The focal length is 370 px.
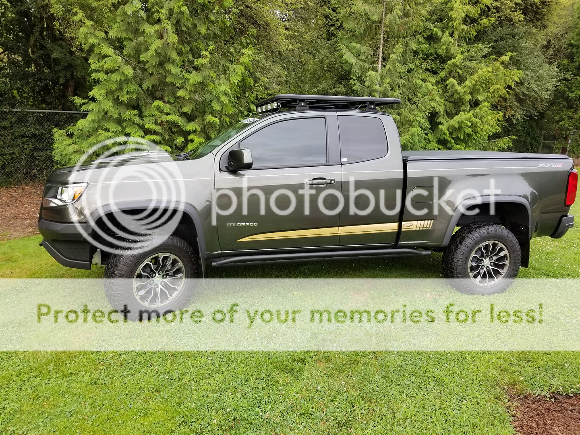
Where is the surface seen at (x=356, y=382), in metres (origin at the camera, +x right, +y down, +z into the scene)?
(0.49, 1.22, 2.76)

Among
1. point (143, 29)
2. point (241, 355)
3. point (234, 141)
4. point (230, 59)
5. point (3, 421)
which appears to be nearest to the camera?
point (3, 421)

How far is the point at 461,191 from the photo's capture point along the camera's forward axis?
399 centimetres

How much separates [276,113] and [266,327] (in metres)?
2.13

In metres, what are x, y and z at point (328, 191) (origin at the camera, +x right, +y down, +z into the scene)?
(0.39, -0.26, 3.81)

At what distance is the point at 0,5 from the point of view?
30.3ft

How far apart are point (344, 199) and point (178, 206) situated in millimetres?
1641

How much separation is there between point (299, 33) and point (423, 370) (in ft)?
50.6

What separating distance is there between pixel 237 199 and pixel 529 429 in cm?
282

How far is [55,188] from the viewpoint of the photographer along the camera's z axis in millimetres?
3465

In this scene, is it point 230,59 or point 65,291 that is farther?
point 230,59

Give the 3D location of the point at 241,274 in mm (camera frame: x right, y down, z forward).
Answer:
(-609, 714, 4660)

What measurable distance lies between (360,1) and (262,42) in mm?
3311

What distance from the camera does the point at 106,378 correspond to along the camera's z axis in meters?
2.79

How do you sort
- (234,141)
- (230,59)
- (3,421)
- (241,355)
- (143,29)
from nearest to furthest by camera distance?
(3,421) < (241,355) < (234,141) < (143,29) < (230,59)

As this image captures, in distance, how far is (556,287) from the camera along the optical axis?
4.41 m

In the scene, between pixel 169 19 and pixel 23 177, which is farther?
pixel 23 177

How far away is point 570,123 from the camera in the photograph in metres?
19.3

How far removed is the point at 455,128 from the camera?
11.3 metres

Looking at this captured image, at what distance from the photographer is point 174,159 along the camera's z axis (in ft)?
12.9

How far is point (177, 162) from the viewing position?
3672 millimetres

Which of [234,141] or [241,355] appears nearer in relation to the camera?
[241,355]

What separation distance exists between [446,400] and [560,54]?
23.6 metres
